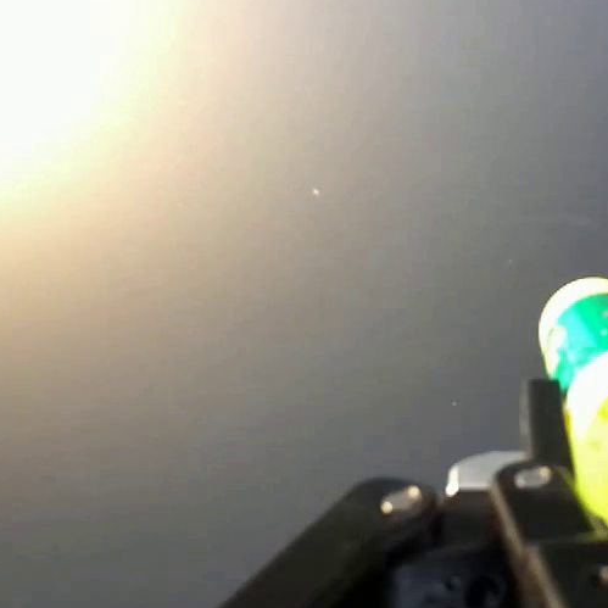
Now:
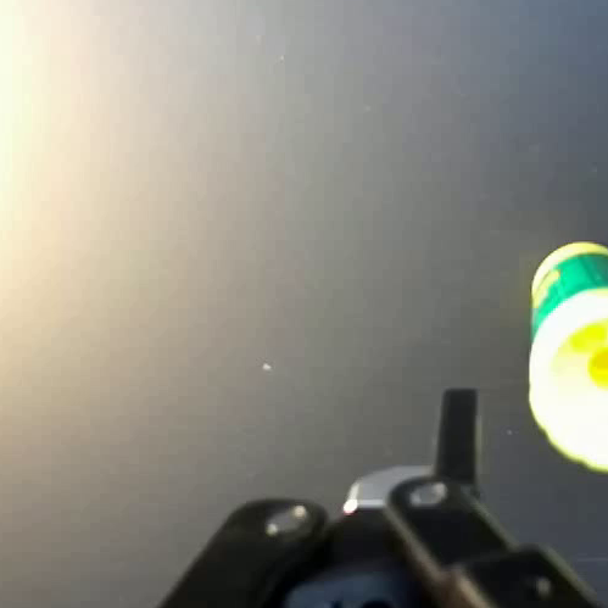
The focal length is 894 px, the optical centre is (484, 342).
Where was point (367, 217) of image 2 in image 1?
[405, 71]
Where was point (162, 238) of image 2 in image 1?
[237, 77]
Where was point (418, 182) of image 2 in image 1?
[449, 43]
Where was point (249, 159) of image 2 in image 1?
[311, 14]
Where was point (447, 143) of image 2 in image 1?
[476, 11]
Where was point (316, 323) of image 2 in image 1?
[358, 157]
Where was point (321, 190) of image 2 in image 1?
[369, 45]
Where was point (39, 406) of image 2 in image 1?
[131, 211]
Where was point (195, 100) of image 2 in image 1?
out of view
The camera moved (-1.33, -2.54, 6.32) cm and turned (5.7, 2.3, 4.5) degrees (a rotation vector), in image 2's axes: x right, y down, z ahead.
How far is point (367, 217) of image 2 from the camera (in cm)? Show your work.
Match in image 1: (405, 71)
Lens distortion: small
Without the rotation = (405, 71) rotated by (-5.7, -2.3, -4.5) degrees = (354, 173)
Shift in y = 173 - 217 = -44 px
Pixels from centre = 173 - 342 = -169 px
Depth = (focal length · move down - pixels from centre · move ahead) / shift = (894 · (-2.54) - (-169) · 6.32) / (-44) = (-2270.76 - (-1068.08)) / (-44) = -1202.68 / (-44) = 27.3 cm
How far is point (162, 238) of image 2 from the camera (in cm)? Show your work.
Match in image 1: (237, 77)
Lens distortion: small
Without the rotation = (237, 77) rotated by (-5.7, -2.3, -4.5) degrees = (188, 190)
Shift in y = 190 - 238 = -48 px
Pixels from centre = 190 - 342 = -152 px
Depth = (focal length · move down - pixels from centre · move ahead) / shift = (894 · (-2.54) - (-152) · 6.32) / (-48) = (-2270.76 - (-960.64)) / (-48) = -1310.12 / (-48) = 27.3 cm
